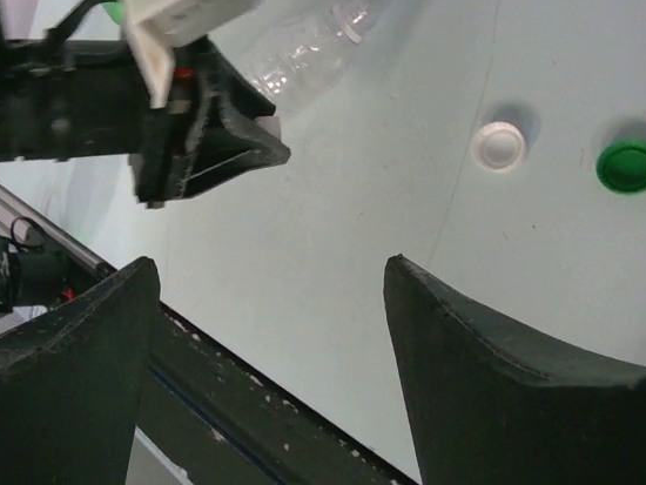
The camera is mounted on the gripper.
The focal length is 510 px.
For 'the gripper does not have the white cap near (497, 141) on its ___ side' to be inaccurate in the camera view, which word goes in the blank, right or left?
right
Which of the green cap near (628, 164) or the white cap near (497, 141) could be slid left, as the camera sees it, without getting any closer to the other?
the white cap
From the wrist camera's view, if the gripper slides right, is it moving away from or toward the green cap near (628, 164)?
toward
